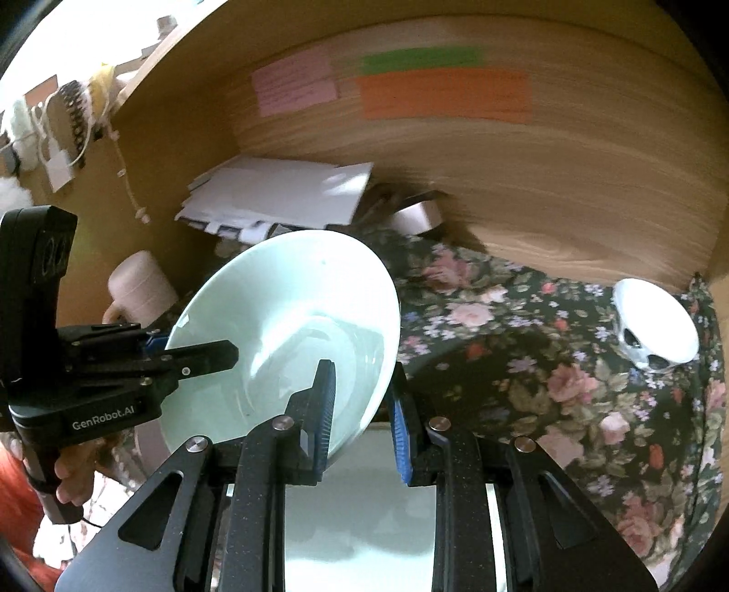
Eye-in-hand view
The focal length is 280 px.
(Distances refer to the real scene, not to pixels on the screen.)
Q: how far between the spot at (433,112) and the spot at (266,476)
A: 352 millimetres
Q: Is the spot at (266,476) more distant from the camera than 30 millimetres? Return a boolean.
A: true
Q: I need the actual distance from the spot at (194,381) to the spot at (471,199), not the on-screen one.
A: 349 millimetres
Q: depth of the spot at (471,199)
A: 320 millimetres
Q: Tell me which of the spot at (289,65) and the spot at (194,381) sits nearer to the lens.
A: the spot at (194,381)
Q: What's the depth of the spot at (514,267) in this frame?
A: 316 millimetres
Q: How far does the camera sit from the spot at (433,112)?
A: 264 millimetres
